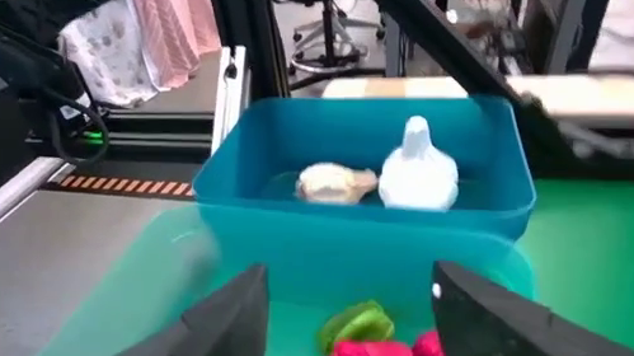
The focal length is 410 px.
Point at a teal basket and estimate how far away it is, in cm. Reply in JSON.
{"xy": [294, 132], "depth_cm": 32.1}
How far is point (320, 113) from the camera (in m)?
0.309
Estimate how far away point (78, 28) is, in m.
2.161
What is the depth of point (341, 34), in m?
2.665
